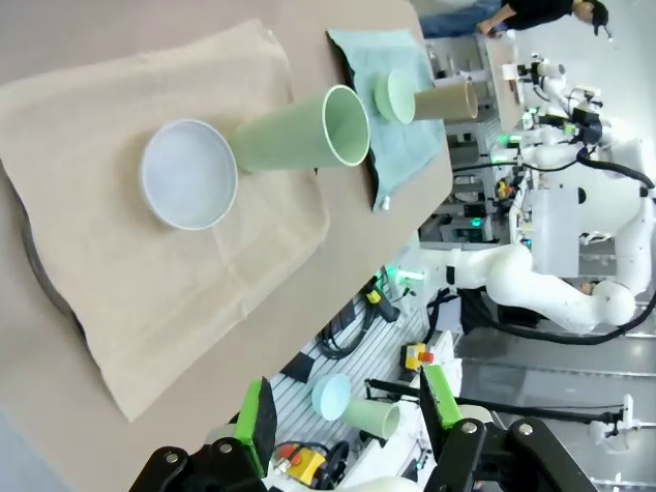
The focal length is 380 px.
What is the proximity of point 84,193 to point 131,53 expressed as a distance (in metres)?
0.173

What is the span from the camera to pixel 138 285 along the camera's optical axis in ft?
1.258

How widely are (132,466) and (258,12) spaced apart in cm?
68.6

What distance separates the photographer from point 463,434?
0.310 ft

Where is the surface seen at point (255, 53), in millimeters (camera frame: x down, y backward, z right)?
(-286, -501, -107)

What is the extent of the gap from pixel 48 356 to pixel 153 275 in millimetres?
156

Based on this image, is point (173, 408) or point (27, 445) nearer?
point (27, 445)

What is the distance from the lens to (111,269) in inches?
13.95

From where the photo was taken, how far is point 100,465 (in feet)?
1.062

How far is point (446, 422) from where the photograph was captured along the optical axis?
0.102 meters

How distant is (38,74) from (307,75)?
0.473m

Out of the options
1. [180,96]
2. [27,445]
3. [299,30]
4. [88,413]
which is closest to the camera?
[27,445]

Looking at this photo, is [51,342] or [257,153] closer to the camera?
[51,342]

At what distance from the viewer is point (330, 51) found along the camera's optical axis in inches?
27.26

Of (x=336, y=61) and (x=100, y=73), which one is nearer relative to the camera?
(x=100, y=73)

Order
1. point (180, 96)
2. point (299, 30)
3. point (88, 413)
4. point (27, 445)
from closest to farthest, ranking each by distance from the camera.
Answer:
point (27, 445) → point (88, 413) → point (180, 96) → point (299, 30)

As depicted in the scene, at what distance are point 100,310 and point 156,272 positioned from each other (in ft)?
0.273

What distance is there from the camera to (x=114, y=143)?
0.347 meters

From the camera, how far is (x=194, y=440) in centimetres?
44.8

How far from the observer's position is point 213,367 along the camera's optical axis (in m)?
0.489

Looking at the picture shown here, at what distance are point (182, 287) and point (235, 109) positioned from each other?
9.74 inches

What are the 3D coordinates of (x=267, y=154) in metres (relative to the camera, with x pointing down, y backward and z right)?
(-0.109, -0.436, -0.072)

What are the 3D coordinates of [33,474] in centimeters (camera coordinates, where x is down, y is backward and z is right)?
(23.7, -24.8, -30.7)
